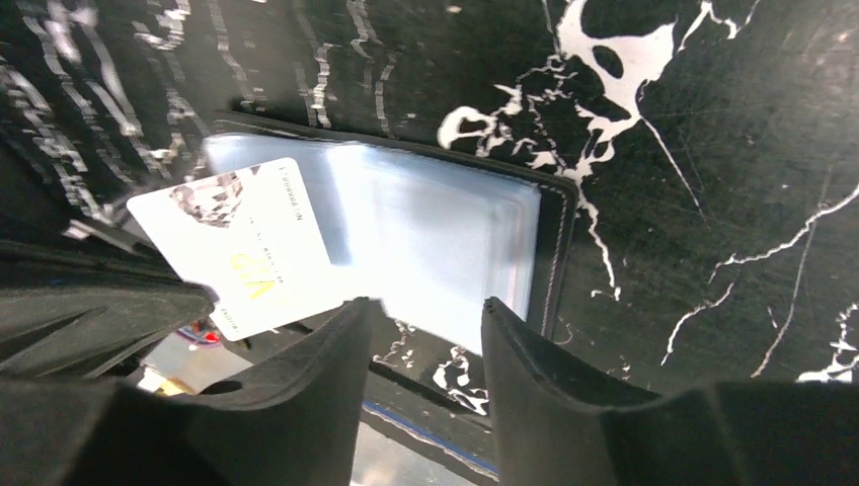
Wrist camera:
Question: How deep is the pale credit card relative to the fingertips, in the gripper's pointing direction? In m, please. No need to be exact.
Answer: 0.03 meters

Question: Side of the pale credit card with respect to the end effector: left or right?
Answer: left

